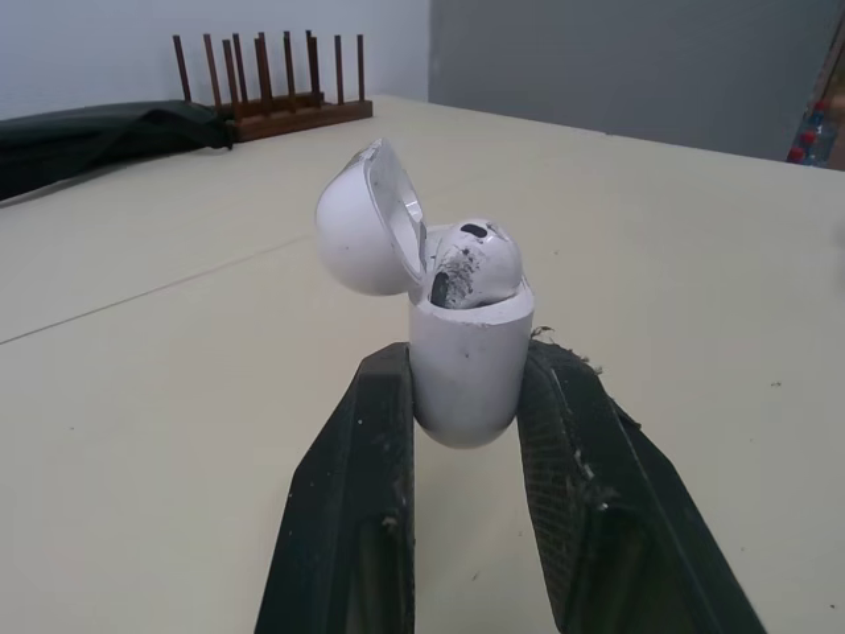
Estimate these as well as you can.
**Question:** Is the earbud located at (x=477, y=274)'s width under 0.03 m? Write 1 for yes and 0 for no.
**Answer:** 1

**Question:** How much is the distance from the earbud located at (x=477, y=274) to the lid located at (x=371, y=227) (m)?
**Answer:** 0.017

